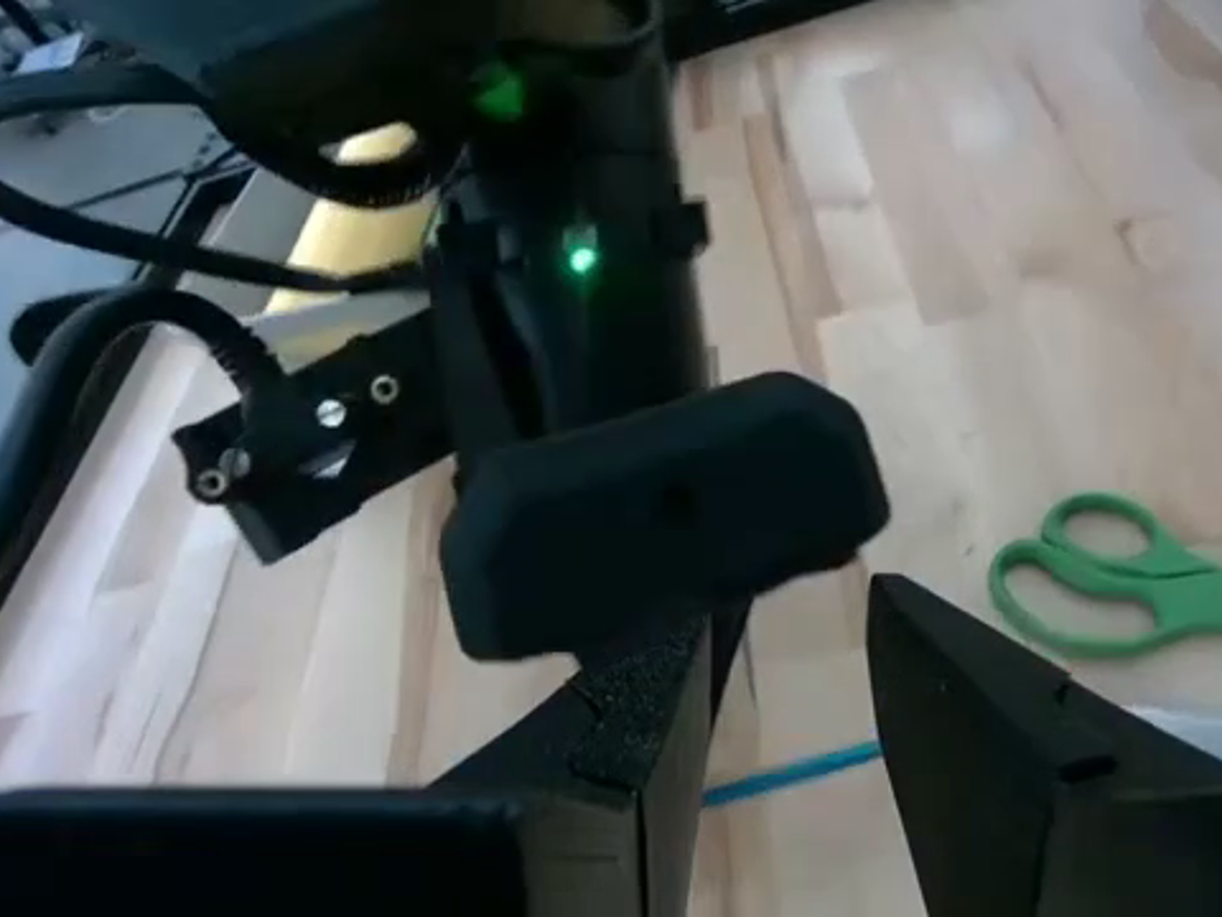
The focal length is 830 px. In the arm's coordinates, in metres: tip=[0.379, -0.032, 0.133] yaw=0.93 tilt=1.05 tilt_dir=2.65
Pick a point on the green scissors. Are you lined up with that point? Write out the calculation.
Green scissors: pixel (1200, 597)
Going straight down, the gripper lands at: (788, 610)
Error right in the picture ~ 0.097 m
Error up in the picture ~ 0.067 m
Picture right, in the arm's axes = (cos(yaw), sin(yaw)) = (cos(0.93), sin(0.93)) = (0.598, 0.802)
Picture up, in the arm's axes = (-sin(yaw), cos(yaw)) = (-0.802, 0.598)
Move = error right * picture right + error up * picture up = 0.097 * (0.598, 0.802) + 0.067 * (-0.802, 0.598) = (0.004, 0.118) m
Target = tip + move = (0.379, -0.032) + (0.004, 0.118) = (0.383, 0.086) m
Length of the move = sqrt(0.004**2 + 0.118**2) = 0.118 m
Lined up (within 0.02 m)? 0.118 >= 0.02, so no
